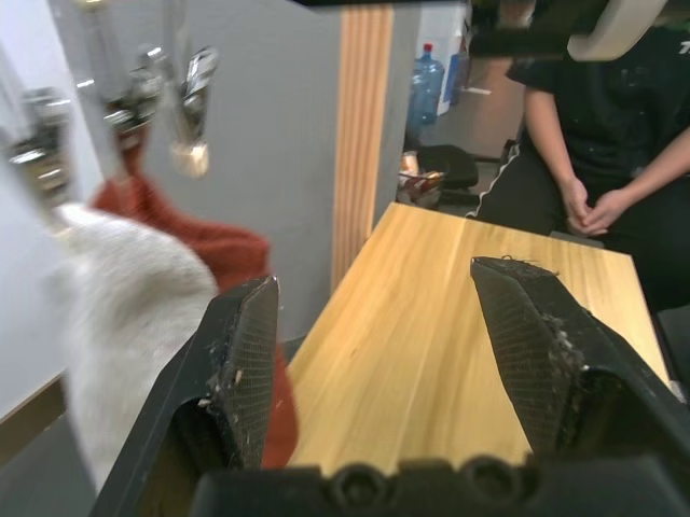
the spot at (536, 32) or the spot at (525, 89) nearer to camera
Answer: The spot at (536, 32)
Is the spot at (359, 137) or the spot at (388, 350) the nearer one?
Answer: The spot at (388, 350)
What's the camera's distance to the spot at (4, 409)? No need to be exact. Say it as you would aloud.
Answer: Eighty centimetres
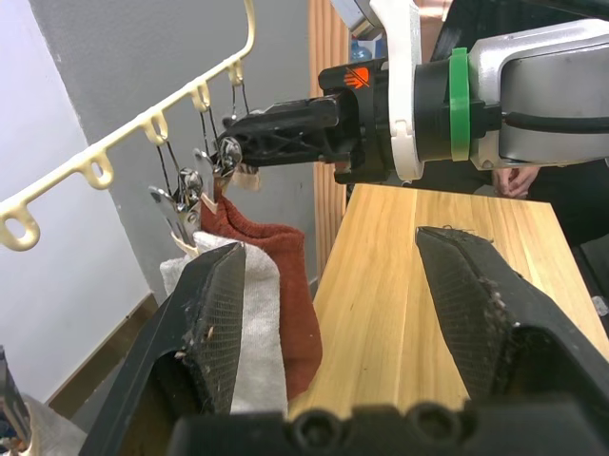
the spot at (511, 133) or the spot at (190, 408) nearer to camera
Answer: The spot at (190, 408)
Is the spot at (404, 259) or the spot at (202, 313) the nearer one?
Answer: The spot at (202, 313)
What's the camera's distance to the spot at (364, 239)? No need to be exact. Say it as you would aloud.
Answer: Fifty centimetres
